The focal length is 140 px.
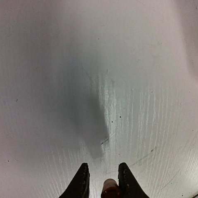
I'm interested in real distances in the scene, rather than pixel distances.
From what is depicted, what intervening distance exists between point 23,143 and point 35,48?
0.248 ft

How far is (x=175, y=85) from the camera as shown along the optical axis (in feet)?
0.373

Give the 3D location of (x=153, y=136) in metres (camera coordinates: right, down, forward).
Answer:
(0.052, 0.036, 0.125)

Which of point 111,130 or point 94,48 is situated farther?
point 111,130

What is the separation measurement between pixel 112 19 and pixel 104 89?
2.03 inches

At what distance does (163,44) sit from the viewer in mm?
100

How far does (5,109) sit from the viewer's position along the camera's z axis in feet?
0.302

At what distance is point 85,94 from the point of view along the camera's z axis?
0.101m

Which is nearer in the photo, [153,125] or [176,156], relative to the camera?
[153,125]

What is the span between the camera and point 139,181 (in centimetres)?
14.1

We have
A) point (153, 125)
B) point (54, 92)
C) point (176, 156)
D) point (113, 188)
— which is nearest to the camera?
point (113, 188)

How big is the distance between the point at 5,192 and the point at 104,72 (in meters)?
0.174

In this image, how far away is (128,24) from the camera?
9.1 cm

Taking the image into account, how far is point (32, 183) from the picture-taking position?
0.380 ft

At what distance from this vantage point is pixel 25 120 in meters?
0.098

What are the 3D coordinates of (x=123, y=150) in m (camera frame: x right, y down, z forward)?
(0.022, 0.048, 0.122)

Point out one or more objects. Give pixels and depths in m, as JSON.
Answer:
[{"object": "small red-brown marker cap", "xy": [110, 189], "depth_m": 0.073}]

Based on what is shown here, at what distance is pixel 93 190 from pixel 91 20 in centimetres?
10.3
